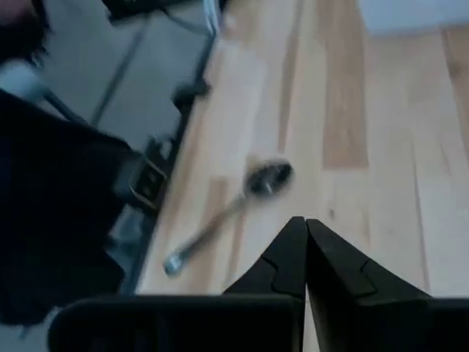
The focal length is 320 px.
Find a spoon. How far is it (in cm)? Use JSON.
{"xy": [267, 181], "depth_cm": 32.7}
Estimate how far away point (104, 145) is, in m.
0.843
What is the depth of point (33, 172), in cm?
70.3
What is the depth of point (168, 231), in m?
0.349
